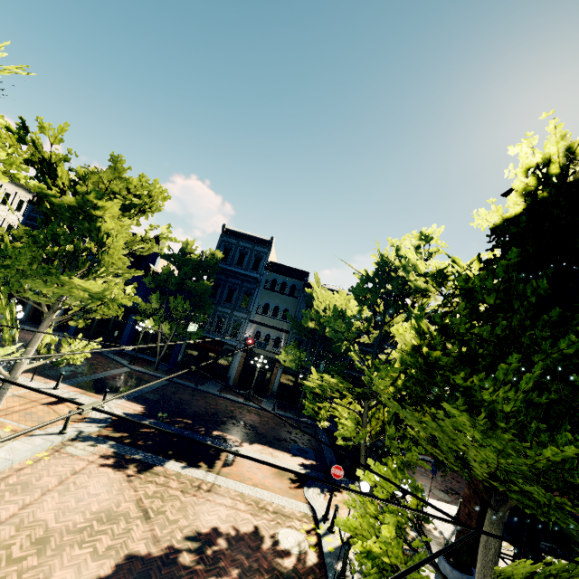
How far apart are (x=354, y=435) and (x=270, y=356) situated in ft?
57.2

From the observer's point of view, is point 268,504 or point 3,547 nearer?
point 3,547

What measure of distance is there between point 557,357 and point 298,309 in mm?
24084

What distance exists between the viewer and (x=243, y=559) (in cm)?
790

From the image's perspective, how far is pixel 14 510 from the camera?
730 cm

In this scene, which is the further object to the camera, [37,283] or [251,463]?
[251,463]

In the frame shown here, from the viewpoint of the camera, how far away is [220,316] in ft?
91.3

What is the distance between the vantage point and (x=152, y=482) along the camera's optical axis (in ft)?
32.6

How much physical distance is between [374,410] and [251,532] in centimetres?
605

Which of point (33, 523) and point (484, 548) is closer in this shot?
point (484, 548)

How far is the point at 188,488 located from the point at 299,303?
1904 cm

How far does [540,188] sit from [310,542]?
11435 mm

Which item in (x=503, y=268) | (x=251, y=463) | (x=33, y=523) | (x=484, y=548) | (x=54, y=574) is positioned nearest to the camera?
(x=503, y=268)

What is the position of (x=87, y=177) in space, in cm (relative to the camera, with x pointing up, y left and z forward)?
(392, 709, 1015)

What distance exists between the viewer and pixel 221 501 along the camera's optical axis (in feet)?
32.9

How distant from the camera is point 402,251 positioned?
448 inches

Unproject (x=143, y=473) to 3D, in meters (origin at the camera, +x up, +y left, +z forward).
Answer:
(-6.54, 5.19, 10.29)

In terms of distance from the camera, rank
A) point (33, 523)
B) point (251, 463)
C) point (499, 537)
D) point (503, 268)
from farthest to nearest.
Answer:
1. point (251, 463)
2. point (33, 523)
3. point (503, 268)
4. point (499, 537)

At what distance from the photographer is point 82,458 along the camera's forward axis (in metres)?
10.1

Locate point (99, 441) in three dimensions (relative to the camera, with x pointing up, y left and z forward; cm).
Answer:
(-600, 754, 1147)

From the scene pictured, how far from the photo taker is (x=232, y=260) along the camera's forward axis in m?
28.5

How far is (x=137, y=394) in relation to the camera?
1759 centimetres

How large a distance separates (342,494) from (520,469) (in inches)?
471
